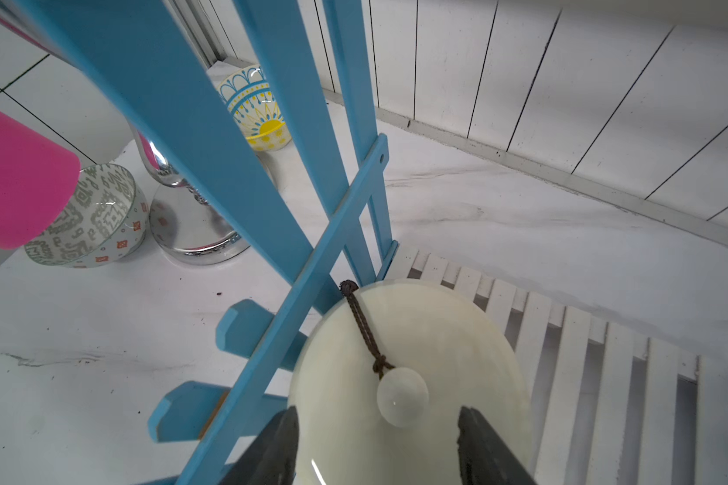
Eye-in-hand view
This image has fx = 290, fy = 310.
how far ahead along the gripper direction is the cream canister at column 423, row 332
Report lengths in centimeters. No need to be exact. 4 centimetres
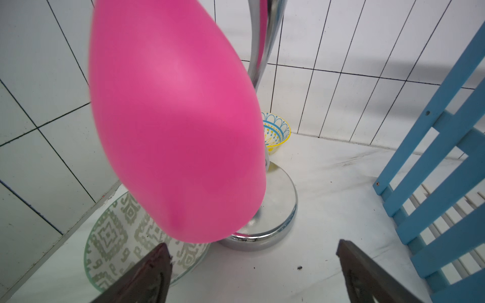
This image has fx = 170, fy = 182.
how far ahead along the gripper direction is the patterned dish at column 109, row 236
Report lengths in centimeters. No need to be exact. 5 centimetres
